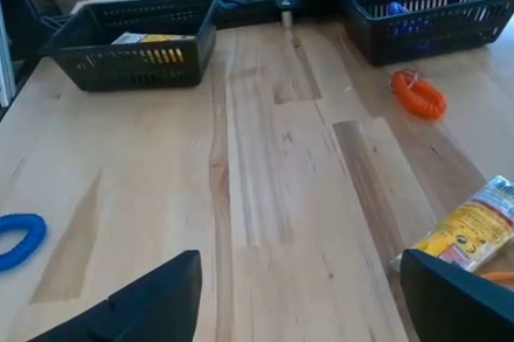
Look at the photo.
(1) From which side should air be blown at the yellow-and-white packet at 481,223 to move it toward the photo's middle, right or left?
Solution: right
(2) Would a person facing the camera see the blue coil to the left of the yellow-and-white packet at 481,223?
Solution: no
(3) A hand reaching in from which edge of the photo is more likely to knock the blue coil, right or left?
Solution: left
